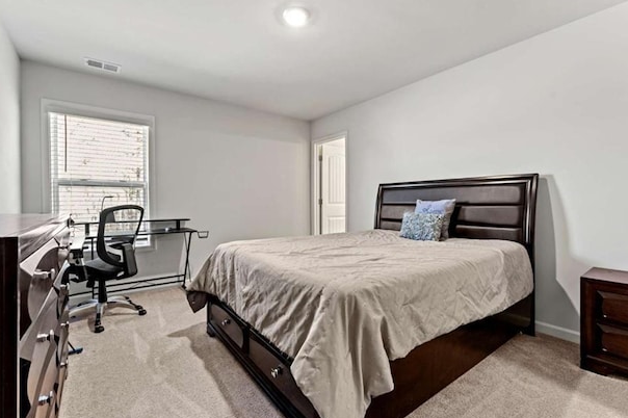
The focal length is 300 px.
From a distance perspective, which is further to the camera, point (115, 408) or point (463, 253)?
point (463, 253)

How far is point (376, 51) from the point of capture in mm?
2923

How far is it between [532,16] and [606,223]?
5.56 feet

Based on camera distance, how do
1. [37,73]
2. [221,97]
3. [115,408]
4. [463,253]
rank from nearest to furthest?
[115,408], [463,253], [37,73], [221,97]

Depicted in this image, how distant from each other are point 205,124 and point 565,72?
3.95 metres

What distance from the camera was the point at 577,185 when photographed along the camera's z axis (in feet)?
8.01

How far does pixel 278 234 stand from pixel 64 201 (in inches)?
110

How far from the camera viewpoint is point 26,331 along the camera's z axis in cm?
76

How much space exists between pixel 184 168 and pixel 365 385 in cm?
361

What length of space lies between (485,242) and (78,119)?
4.35 meters

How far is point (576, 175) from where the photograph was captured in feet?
8.03

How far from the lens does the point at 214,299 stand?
7.87 feet

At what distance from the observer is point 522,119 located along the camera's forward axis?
9.03 feet

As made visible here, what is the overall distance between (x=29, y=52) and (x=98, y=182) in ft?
4.44

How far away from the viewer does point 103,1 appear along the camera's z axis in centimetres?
219

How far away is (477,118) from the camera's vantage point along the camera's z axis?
3.06 m

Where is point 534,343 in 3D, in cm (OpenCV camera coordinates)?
(176, 107, 239)

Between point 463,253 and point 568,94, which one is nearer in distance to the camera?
point 463,253

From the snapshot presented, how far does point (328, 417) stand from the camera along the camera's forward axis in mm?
1138

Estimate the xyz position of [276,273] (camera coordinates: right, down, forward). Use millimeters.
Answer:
(-209, 358, 1653)

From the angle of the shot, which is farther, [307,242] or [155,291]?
[155,291]

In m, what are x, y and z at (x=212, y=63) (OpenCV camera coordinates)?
(-1.06, -1.51, 3.18)

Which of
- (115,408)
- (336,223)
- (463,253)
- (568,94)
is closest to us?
(115,408)
